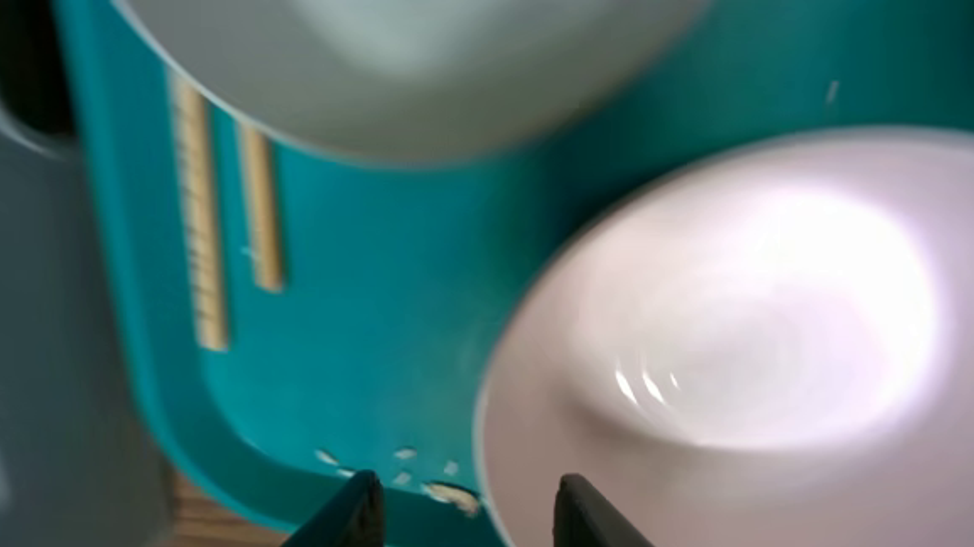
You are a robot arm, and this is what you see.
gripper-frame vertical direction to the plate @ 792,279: Up
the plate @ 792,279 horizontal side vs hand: Right
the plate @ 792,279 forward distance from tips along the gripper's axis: 51 millimeters
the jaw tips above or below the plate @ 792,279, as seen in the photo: Below
